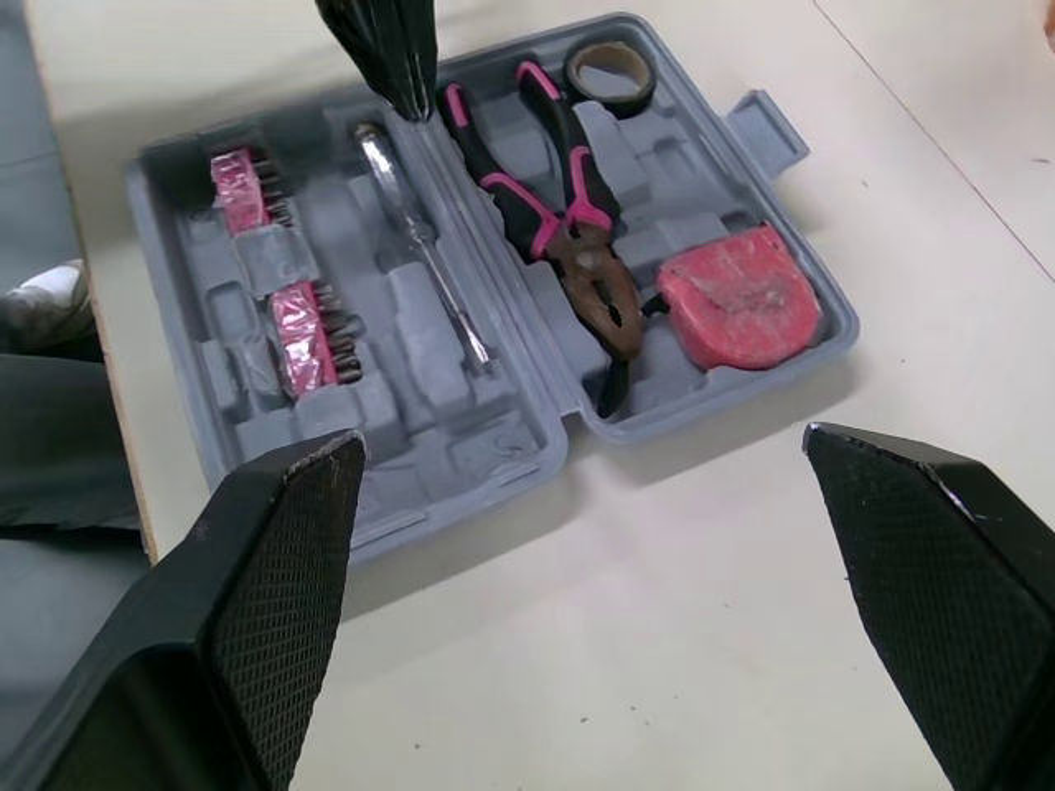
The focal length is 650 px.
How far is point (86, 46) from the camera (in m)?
0.312
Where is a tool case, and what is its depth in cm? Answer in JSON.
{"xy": [459, 437], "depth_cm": 23.7}
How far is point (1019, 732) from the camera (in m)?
0.062
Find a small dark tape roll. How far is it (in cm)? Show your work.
Location: (605, 56)
Edge pixels: (568, 56), (652, 94)
Span in pixels = √((652 - 568)² + (94 - 56)²) = 92 px
True span ≈ 4.5 cm
Distance = focal length · true span / span in pixels = 650 · 4.5 / 92 = 31.8 cm
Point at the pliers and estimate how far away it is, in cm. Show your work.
Location: (572, 239)
Edge pixels: (520, 254), (618, 202)
Span in pixels = √((618 - 520)² + (254 - 202)²) = 111 px
True span ≈ 4.9 cm
Distance = focal length · true span / span in pixels = 650 · 4.9 / 111 = 28.7 cm
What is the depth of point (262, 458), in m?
0.083
